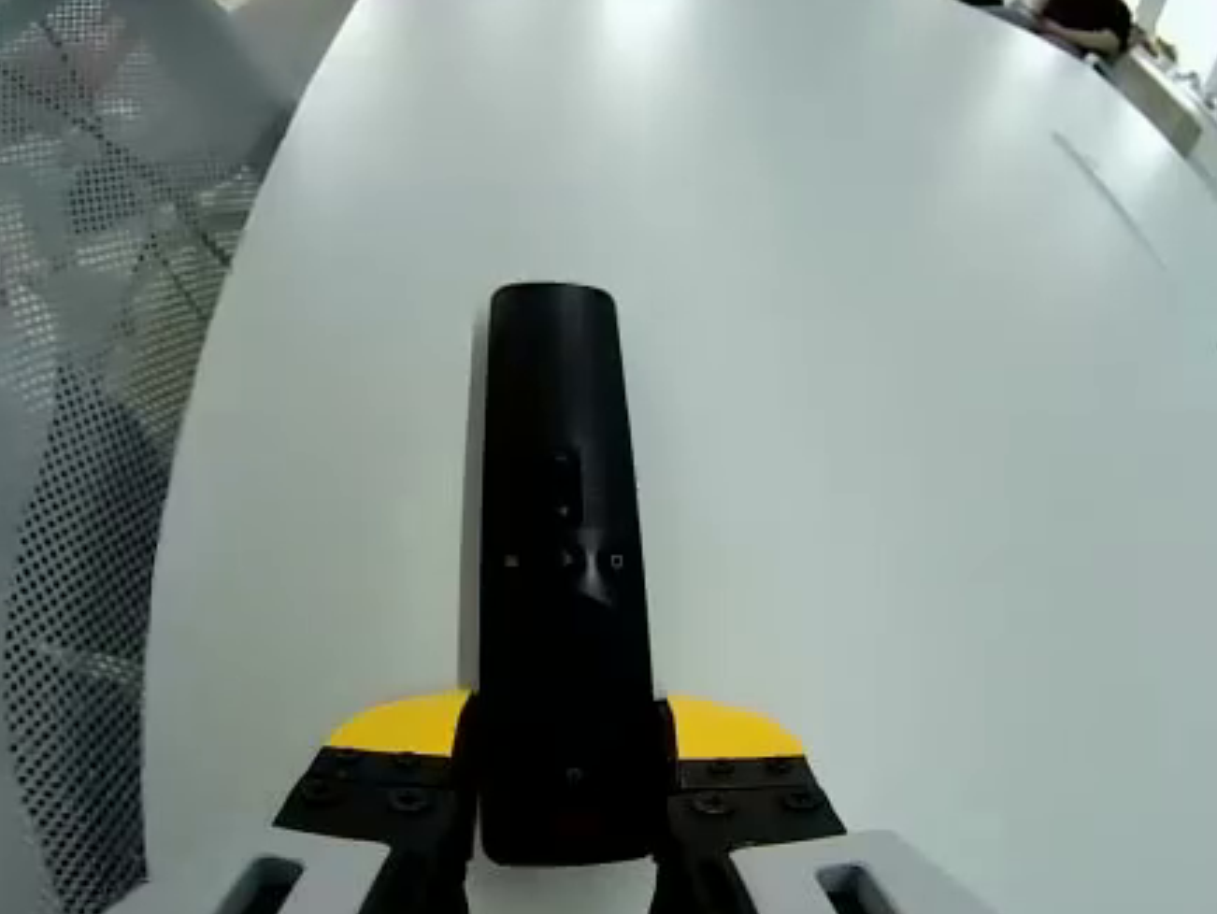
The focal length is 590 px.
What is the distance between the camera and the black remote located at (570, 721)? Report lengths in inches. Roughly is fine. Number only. 4
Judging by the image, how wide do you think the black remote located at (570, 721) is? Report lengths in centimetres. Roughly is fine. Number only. 3
